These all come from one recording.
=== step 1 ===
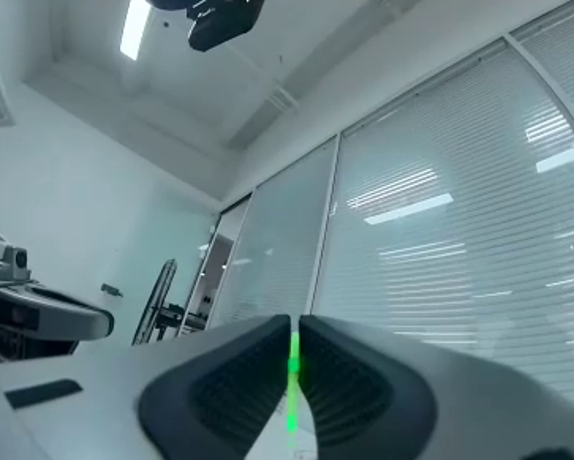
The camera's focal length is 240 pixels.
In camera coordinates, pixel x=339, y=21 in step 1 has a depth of 158 cm.
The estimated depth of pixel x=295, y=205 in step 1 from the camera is 152 cm.
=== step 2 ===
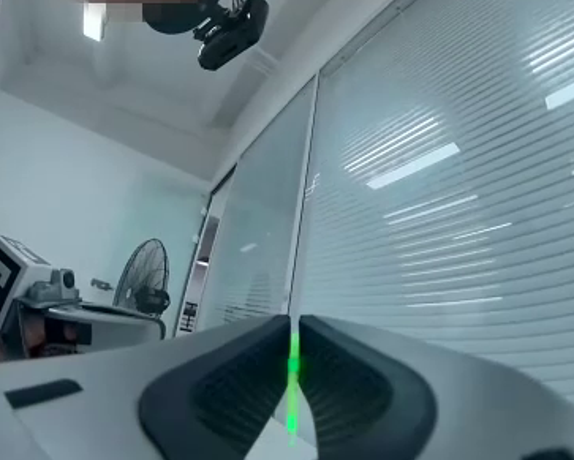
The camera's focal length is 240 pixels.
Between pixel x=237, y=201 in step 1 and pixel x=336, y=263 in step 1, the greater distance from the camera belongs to pixel x=237, y=201 in step 1.
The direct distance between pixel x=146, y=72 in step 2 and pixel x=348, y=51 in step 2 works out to 271 cm.
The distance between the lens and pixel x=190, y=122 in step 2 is 290 cm.
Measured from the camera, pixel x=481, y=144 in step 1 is 67 cm away.
